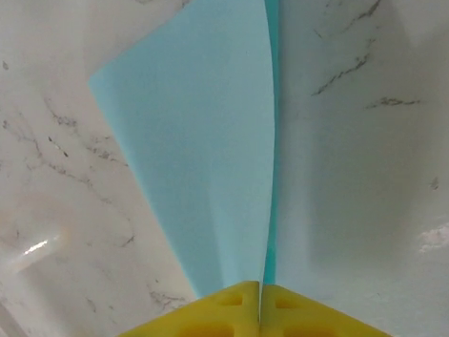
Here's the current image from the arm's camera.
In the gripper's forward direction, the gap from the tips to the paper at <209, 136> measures 3.9 centimetres.
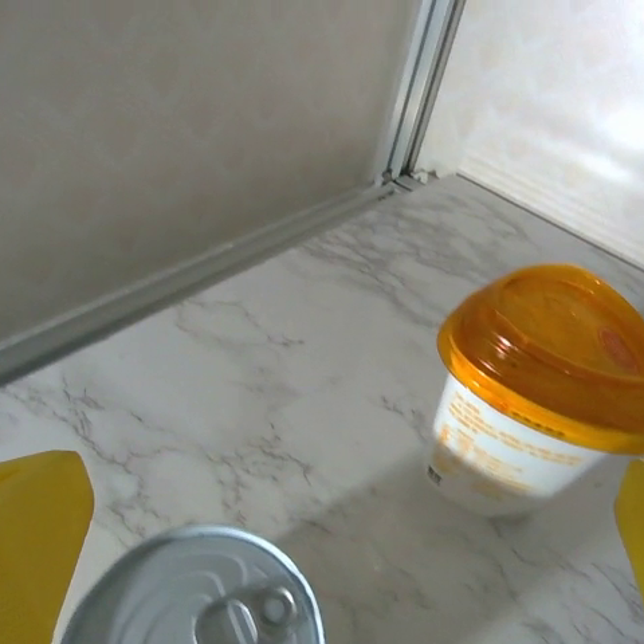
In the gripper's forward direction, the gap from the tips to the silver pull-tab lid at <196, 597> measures 2.9 centimetres.
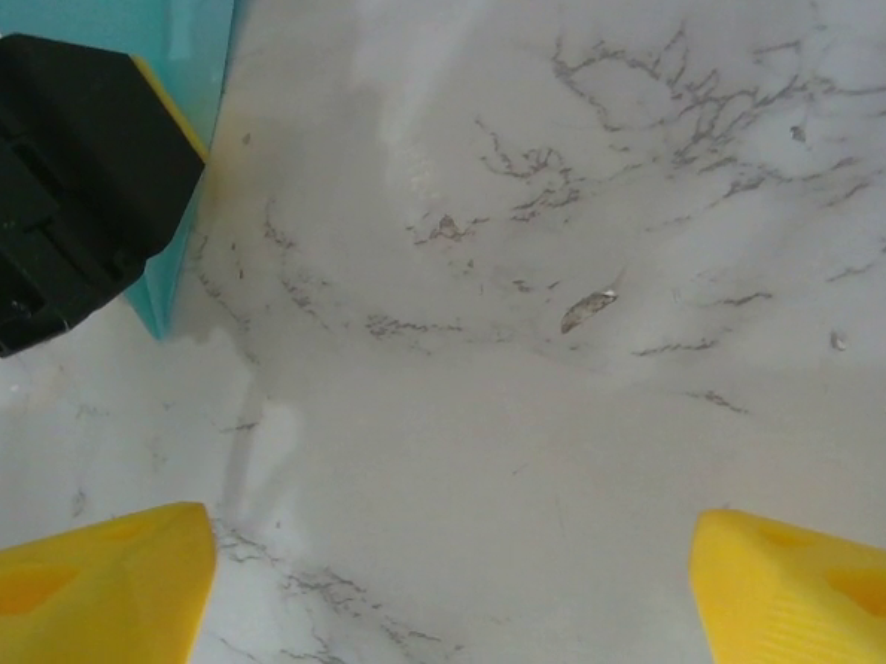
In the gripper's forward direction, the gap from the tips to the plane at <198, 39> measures 15.4 centimetres.
